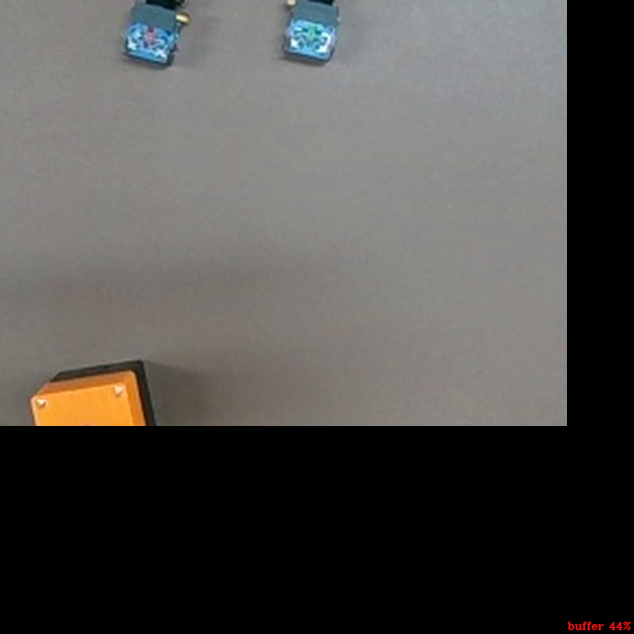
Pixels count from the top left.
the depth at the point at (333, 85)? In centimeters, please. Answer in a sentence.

The estimated depth of the point at (333, 85) from the camera is 63.8 centimeters.

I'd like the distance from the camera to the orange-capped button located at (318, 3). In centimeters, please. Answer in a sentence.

Seen from the camera, the orange-capped button located at (318, 3) lies at a depth of 60.8 centimeters.

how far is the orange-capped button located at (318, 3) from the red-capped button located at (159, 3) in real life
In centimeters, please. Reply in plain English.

Straight-line distance, the red-capped button located at (159, 3) to the orange-capped button located at (318, 3): 11.6 centimeters.

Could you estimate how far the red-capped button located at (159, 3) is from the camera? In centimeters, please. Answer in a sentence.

From the viewpoint of this photo, the red-capped button located at (159, 3) is 62.2 centimeters away.

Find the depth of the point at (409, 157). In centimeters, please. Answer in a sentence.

The photo places the point at (409, 157) at a depth of 64.0 centimeters.

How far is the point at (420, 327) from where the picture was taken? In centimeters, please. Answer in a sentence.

From the viewpoint of this photo, the point at (420, 327) is 65.5 centimeters away.

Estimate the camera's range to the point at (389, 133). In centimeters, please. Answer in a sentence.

Measured from the camera, the point at (389, 133) is 63.9 centimeters away.

